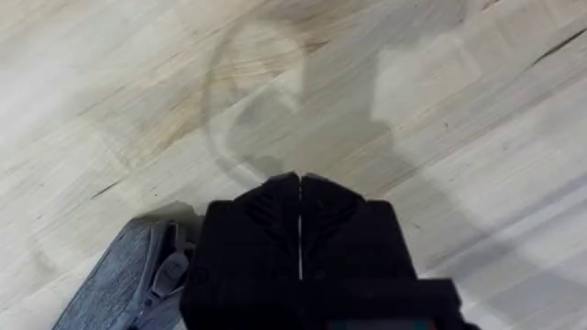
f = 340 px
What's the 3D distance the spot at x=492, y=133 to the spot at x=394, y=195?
99 millimeters
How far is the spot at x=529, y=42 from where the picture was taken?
272 millimeters
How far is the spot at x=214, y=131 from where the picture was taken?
291 millimeters
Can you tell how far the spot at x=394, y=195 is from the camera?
301 millimeters
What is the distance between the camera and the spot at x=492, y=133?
288 millimeters
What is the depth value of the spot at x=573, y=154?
292 millimeters
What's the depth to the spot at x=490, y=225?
307 millimeters
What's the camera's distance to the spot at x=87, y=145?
295 millimeters
